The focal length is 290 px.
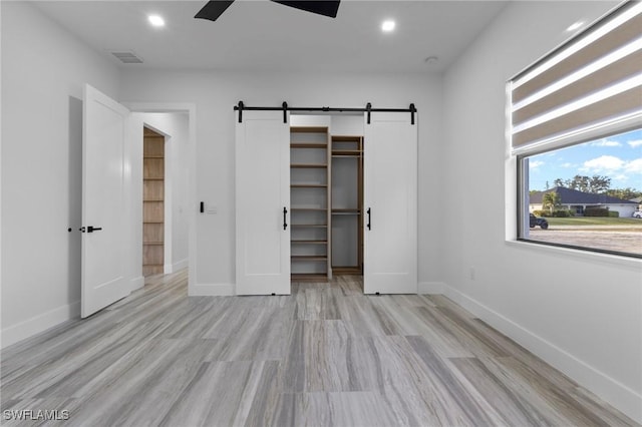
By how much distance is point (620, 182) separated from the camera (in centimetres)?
170

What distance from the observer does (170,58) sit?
342 cm

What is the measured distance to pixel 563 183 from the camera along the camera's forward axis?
2.09 metres

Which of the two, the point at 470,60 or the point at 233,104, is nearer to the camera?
the point at 470,60

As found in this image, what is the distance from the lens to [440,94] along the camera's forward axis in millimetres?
3809

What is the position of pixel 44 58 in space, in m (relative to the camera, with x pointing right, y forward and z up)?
(-2.51, 2.66, 1.41)

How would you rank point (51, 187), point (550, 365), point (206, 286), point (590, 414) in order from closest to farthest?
point (590, 414)
point (550, 365)
point (51, 187)
point (206, 286)

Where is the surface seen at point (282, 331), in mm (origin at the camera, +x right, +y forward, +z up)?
(-341, 2580, -1041)

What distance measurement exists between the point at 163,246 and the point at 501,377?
16.7 feet

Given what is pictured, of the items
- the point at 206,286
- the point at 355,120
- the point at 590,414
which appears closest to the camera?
the point at 590,414

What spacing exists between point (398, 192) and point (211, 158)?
244 centimetres

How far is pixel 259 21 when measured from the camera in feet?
9.04

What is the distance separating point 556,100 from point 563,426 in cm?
198

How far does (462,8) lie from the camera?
257cm

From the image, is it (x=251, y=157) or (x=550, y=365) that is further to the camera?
(x=251, y=157)

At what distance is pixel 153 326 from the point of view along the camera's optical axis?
2.71 metres

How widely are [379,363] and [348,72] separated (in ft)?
10.9

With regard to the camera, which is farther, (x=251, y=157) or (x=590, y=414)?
(x=251, y=157)

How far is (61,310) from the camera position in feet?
9.24

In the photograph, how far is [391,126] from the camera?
3758mm

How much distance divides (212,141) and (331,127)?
85.0 inches

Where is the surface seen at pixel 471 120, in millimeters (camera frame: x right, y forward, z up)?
(1596, 3090, 981)

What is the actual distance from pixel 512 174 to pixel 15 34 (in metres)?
4.32
